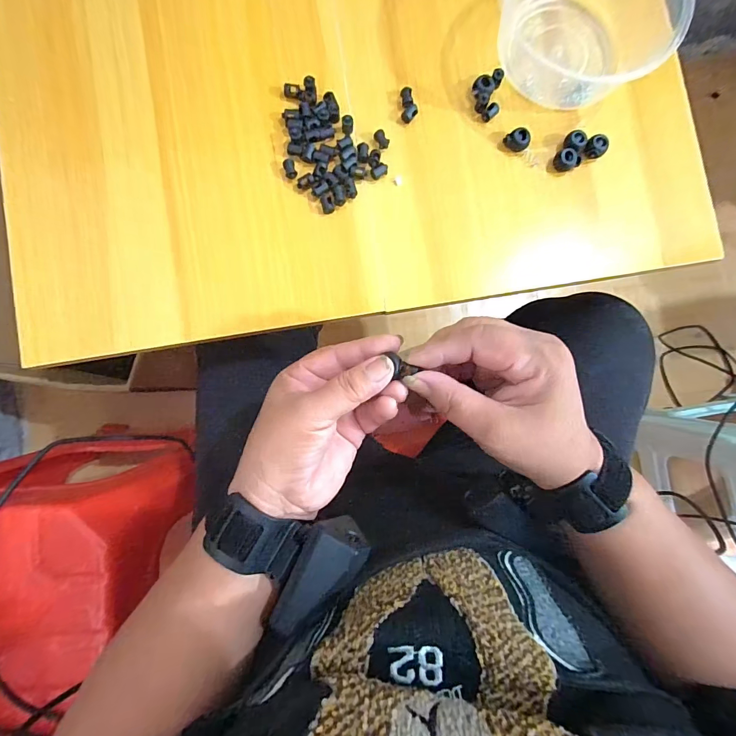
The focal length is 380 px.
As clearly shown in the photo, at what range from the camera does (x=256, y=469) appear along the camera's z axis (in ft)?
0.72

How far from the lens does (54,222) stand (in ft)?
1.02

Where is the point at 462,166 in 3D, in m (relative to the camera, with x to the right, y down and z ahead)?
(0.082, -0.174, 0.329)

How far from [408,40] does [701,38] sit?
1.01 m

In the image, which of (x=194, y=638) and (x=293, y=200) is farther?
(x=293, y=200)

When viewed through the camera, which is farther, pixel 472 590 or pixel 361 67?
pixel 361 67

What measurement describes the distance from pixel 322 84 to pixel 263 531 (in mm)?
356

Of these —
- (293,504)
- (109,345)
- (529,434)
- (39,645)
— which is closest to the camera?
(529,434)

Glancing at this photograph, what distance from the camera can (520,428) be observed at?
0.20 meters

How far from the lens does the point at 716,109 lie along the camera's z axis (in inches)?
37.54

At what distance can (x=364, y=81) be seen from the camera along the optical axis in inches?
13.05

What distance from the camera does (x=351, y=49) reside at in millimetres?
334

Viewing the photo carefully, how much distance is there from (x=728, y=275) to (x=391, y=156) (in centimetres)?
97.9

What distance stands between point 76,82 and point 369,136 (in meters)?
0.25

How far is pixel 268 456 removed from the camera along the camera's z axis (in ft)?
0.71

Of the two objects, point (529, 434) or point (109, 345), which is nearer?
point (529, 434)

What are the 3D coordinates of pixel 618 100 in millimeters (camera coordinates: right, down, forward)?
(220, -235, 334)

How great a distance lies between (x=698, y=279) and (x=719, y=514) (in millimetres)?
547

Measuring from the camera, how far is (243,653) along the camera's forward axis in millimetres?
229

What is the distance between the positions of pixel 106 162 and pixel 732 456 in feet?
2.92

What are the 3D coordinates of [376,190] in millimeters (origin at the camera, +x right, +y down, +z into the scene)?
(7, -151, 322)

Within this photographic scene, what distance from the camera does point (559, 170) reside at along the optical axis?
33.0cm

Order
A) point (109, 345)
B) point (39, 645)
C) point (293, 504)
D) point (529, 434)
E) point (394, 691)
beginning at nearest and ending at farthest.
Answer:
1. point (394, 691)
2. point (529, 434)
3. point (293, 504)
4. point (109, 345)
5. point (39, 645)
